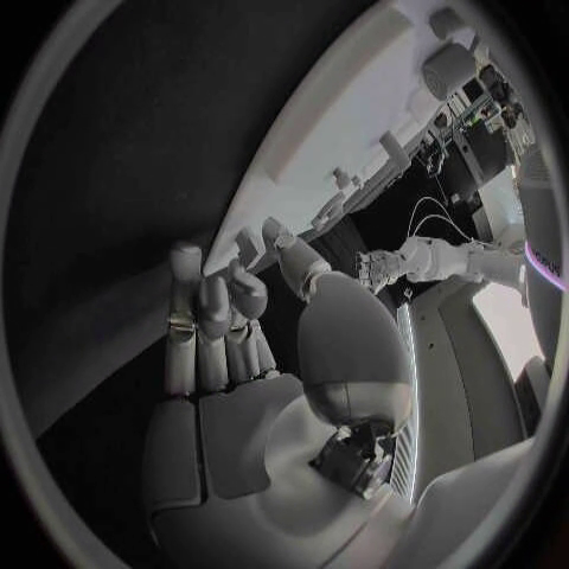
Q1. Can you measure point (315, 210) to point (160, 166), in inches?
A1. Just about 9.5 inches.

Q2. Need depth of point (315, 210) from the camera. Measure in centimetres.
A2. Looks like 25.6 centimetres.

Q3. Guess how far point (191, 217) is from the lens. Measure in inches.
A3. I'd estimate 3.5 inches.

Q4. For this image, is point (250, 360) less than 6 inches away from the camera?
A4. Yes.

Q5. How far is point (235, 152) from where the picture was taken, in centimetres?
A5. Point (235, 152) sits about 7.4 centimetres away.

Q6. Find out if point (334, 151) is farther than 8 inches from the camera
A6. No.

